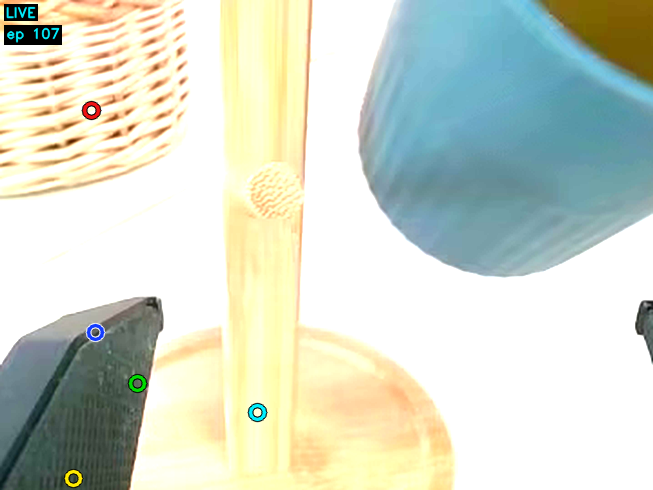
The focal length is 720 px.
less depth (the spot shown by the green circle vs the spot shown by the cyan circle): The spot shown by the green circle.
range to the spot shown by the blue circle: 8 cm.
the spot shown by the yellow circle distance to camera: 7 cm.
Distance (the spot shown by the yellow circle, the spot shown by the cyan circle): 15 cm.
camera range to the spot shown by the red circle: 38 cm.
